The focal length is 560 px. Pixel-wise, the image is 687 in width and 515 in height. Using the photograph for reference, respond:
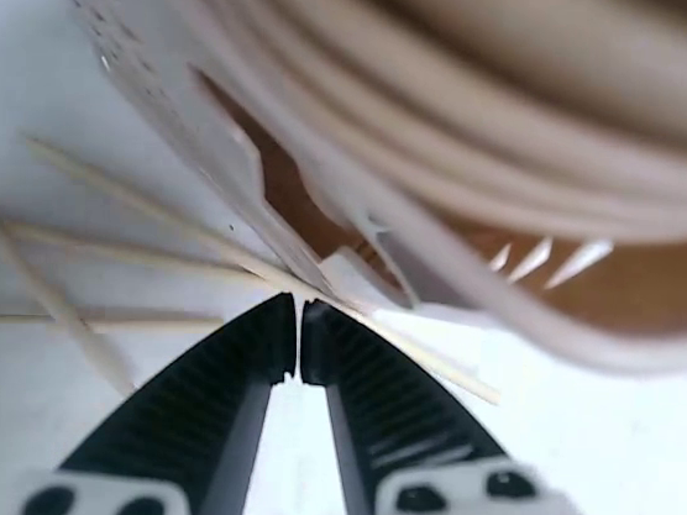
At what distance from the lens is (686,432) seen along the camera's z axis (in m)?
0.213

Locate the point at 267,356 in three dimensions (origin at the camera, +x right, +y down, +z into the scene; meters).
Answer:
(-0.016, 0.021, 0.118)

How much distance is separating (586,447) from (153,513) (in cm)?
18.0

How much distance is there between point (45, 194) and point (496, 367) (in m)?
0.172

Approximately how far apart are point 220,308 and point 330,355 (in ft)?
0.279

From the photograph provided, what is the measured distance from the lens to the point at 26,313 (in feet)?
0.615

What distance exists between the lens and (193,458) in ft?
0.281

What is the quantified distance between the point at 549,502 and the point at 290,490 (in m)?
0.132

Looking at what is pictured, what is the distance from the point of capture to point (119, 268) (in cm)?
19.3

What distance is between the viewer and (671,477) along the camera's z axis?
21.0 centimetres

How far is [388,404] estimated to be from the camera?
0.101 metres

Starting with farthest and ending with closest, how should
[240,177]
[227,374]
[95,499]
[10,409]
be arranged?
[10,409] > [240,177] > [227,374] > [95,499]

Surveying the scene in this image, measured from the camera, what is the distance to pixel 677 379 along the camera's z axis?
214mm

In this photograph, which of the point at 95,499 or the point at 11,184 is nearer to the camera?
the point at 95,499

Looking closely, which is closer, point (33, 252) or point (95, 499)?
point (95, 499)

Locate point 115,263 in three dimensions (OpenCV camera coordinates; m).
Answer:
(-0.079, 0.002, 0.193)

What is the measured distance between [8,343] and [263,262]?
3.49 inches

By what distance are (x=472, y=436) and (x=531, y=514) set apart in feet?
0.059

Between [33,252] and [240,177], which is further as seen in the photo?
[33,252]

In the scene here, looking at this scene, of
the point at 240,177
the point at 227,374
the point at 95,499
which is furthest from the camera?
the point at 240,177

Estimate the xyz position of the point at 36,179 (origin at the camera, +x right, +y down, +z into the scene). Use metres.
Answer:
(-0.107, -0.027, 0.193)

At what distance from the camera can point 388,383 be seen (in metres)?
0.107

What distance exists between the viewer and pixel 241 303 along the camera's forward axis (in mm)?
197
